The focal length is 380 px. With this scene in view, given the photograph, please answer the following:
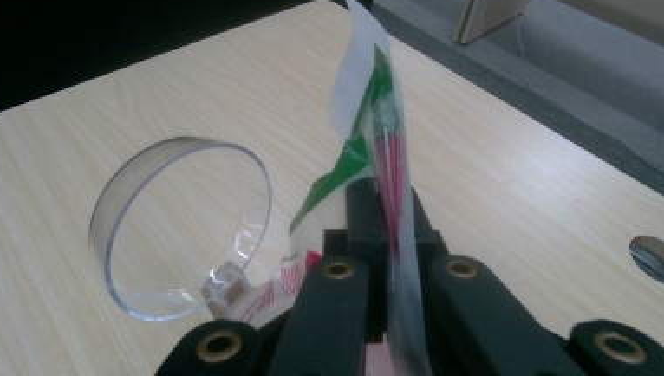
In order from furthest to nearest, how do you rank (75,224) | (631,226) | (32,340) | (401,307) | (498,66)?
(498,66)
(631,226)
(75,224)
(32,340)
(401,307)

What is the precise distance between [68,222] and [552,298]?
0.405 m

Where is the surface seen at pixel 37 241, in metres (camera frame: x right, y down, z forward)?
(-0.239, 0.044, 0.310)

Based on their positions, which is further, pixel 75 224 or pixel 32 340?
pixel 75 224

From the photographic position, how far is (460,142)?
406 millimetres

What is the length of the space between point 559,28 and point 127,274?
7.196ft

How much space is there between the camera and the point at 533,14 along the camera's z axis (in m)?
1.900

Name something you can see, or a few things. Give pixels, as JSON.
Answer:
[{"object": "clear cup", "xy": [182, 226]}]

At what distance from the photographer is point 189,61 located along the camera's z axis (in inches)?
18.35

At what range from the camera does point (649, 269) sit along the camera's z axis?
32.3 centimetres

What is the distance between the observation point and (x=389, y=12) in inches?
72.41

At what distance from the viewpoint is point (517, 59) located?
1653 mm

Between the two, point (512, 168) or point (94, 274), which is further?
point (512, 168)

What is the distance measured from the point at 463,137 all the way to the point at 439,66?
132 mm

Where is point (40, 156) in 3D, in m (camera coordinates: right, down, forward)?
(-0.278, -0.030, 0.364)

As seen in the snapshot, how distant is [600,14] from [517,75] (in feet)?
1.159

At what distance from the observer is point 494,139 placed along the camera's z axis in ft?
1.353

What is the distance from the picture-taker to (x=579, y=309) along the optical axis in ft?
0.972
